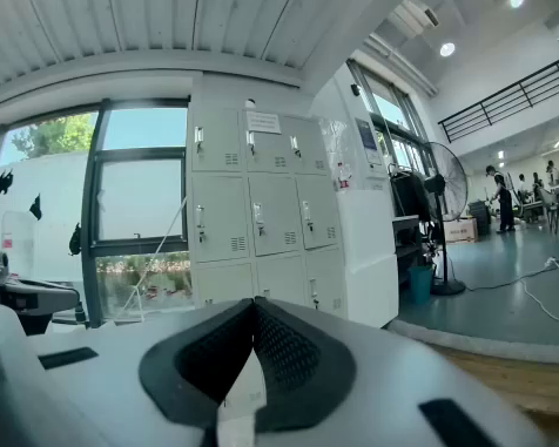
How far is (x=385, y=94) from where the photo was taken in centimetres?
367.0

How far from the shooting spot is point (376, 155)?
222.4cm

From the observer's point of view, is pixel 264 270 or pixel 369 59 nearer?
pixel 264 270

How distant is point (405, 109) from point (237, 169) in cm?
574.5

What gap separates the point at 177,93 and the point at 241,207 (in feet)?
5.138

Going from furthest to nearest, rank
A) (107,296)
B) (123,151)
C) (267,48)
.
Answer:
(267,48) → (123,151) → (107,296)

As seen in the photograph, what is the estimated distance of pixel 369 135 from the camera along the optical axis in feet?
7.353

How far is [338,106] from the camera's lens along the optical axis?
81.41 inches

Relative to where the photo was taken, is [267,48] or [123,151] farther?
[267,48]

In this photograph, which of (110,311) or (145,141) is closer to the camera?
(110,311)

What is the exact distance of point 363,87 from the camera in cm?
303.7

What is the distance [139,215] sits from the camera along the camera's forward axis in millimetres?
1217

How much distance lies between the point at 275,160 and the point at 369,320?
1.215m

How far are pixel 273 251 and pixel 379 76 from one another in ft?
18.856

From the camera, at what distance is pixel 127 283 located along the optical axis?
1120 millimetres

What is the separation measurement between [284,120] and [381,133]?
2932 mm

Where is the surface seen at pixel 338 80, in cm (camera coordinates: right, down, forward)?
(98.0, -216.9, 221.3)

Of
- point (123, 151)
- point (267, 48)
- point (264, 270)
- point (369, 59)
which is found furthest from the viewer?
point (369, 59)

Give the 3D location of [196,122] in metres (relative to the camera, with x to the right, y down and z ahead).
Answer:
(-0.446, -0.556, 0.815)

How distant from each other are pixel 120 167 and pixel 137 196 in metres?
0.343

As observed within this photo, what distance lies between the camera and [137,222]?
1.208 m

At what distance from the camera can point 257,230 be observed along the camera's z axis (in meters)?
0.901

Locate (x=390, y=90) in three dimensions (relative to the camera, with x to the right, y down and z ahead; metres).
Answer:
(3.246, -3.614, 3.876)
